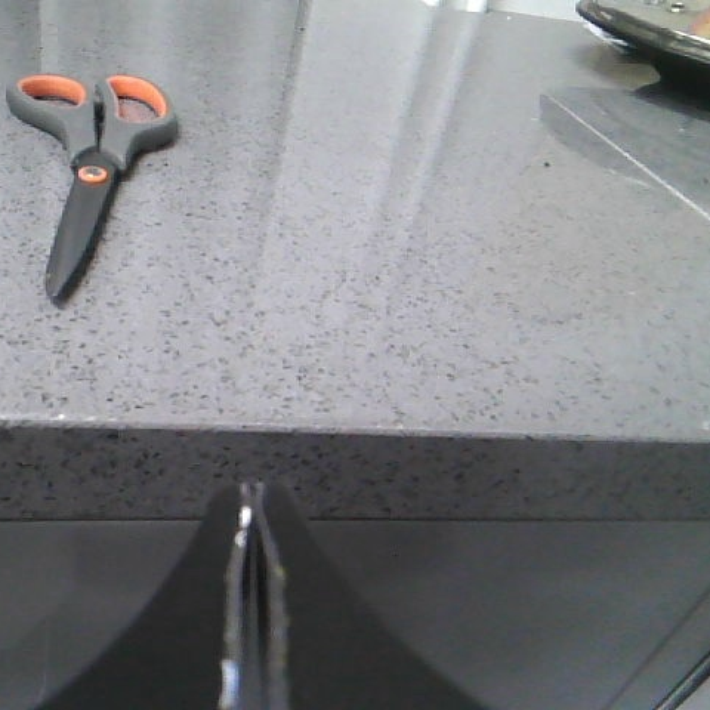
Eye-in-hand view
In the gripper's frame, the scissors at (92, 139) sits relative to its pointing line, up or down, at 4.2 centimetres up.
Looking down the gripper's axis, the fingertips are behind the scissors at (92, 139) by 22.3 centimetres.
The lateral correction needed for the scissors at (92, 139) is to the left.
